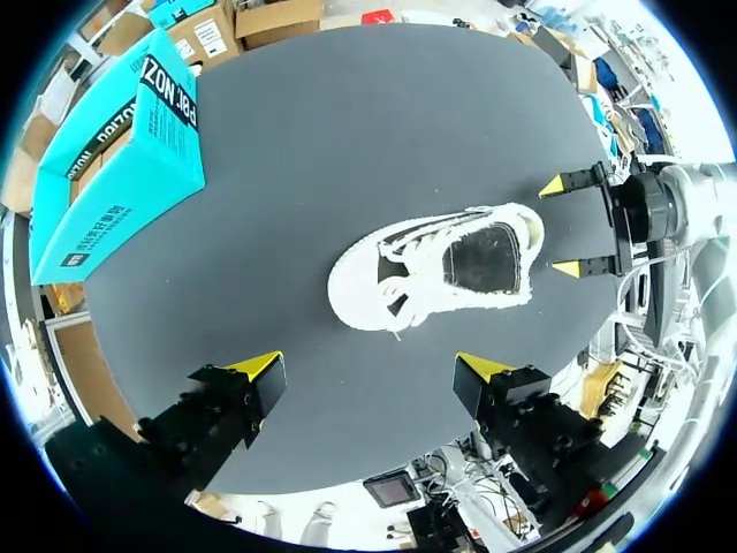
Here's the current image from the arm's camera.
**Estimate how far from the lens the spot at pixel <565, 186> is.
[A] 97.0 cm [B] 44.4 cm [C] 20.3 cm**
C

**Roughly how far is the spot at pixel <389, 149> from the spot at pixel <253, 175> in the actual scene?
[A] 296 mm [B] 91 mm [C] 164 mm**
C

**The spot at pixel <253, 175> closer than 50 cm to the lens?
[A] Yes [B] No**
A

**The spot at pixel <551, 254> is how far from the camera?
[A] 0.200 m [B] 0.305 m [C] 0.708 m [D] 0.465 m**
B

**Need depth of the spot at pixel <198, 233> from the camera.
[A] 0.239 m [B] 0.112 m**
A

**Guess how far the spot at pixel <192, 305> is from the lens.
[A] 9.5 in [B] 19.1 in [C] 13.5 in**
A

